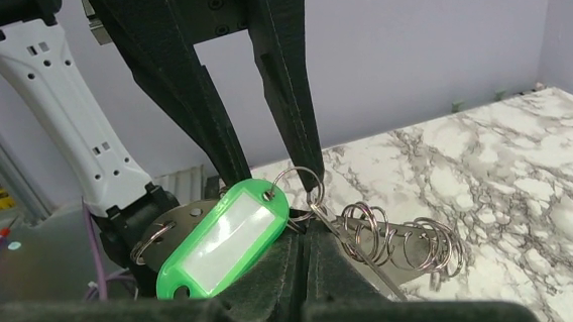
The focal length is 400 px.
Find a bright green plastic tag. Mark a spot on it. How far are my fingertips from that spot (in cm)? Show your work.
Where the fingertips would meet: at (310, 231), depth ≈ 14.9 cm
Bright green plastic tag: at (232, 237), depth ≈ 11.6 cm
Ahead = object depth - fingertip depth = 11.6 - 14.9 = -3.3 cm
Right of the fingertips ≈ -2.2 cm
Down from the fingertips ≈ -0.2 cm
Straight-line distance = √(ahead² + right² + down²) = √((-3.3)² + (-2.2)² + (-0.2)²) = 4.0 cm
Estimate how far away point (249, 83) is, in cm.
72.6
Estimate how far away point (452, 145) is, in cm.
69.6
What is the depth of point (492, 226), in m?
0.519
